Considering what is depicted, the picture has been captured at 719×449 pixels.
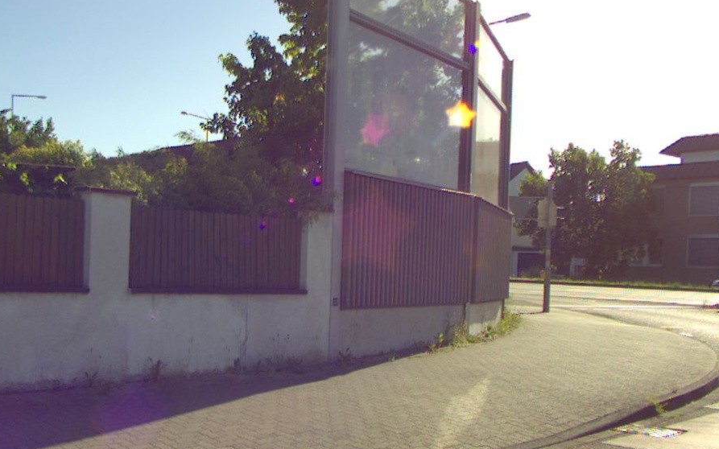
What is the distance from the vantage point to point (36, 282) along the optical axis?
731 centimetres

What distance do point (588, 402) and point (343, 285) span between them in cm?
321

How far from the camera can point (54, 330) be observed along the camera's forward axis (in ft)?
24.4

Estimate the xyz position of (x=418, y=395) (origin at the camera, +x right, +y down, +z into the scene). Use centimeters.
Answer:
(59, 172, 858)

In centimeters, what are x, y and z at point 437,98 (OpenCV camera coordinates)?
(115, -188, 1305)

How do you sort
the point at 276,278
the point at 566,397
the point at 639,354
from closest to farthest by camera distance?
1. the point at 566,397
2. the point at 276,278
3. the point at 639,354

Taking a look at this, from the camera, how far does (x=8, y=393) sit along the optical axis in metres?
6.99

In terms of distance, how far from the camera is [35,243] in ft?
24.3

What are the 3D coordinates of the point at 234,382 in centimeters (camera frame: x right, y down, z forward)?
(-134, 164, 850)

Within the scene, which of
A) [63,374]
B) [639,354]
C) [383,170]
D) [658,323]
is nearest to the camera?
[63,374]

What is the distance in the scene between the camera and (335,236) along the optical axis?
10.4 m

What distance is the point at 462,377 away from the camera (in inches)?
387

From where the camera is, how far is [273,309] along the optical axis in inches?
379

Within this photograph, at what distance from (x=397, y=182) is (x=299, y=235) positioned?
2.05 m

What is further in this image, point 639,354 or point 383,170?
point 639,354

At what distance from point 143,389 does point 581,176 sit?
2323 inches

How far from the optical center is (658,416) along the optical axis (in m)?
8.83

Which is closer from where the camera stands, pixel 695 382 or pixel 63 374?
pixel 63 374

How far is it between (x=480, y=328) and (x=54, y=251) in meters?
8.79

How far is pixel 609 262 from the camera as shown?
64307 mm

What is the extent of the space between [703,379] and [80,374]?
25.3 feet

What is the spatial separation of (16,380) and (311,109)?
605 cm

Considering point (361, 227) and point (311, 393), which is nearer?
point (311, 393)
